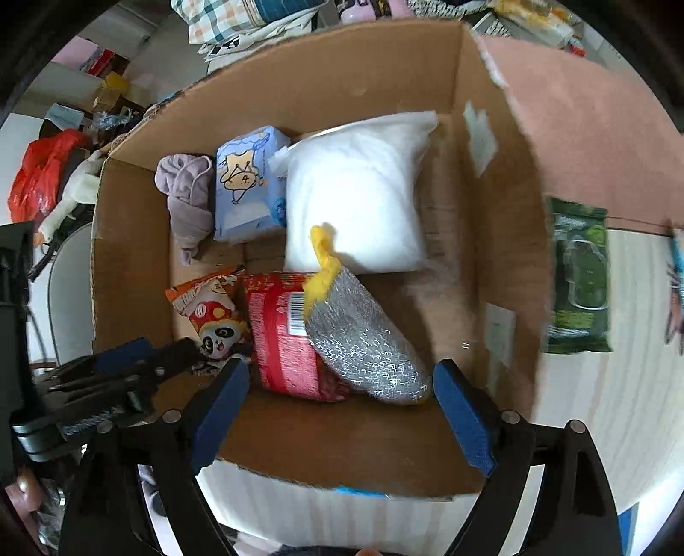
What's the distance to pixel <355, 99> from the camera position? Roughly is fine.
=> The range from the camera to pixel <355, 99> is 16 centimeters.
Please determine how far apart pixel <342, 242> and pixel <527, 114> are. Roughly is fine.
=> Pixel <342, 242> and pixel <527, 114> are 22 centimeters apart.
Estimate the distance between the camera and pixel <342, 242>. Roughly is fine.
=> In camera coordinates, pixel <342, 242> has a depth of 14 centimeters.
Report the depth value at pixel <415, 437>. Roughly is fine.
=> The distance from the camera to pixel <415, 437> comes out to 14 centimeters.
